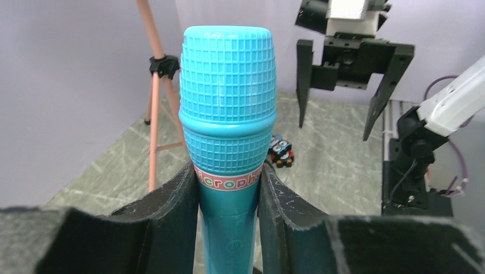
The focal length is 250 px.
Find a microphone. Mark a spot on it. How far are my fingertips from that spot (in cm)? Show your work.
Where the fingertips would meet: at (231, 167), depth: about 14.9 cm
Microphone: at (227, 65), depth: about 9.2 cm
Forward = object depth - fingertip depth = 9.2 - 14.9 = -5.7 cm
Right of the fingertips: about 0.1 cm
Down from the fingertips: about -4.5 cm
Total distance = sqrt(forward^2 + right^2 + down^2) = sqrt((-5.7)^2 + 0.1^2 + (-4.5)^2) = 7.3 cm
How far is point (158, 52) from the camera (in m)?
0.460
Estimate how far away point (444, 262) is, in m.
0.030
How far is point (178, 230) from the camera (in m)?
0.083
